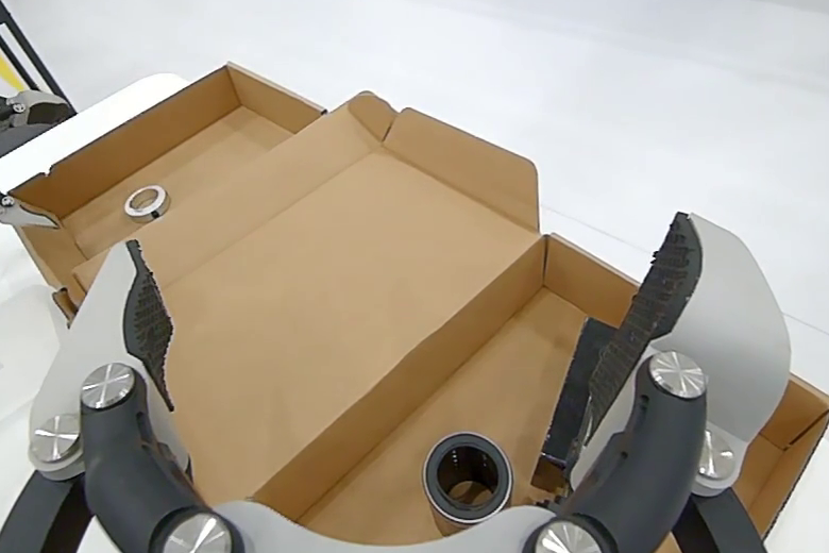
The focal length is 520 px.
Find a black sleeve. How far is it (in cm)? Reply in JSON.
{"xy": [466, 474], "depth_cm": 32.3}
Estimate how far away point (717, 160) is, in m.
1.392
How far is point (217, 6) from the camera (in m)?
2.758
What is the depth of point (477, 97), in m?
1.799
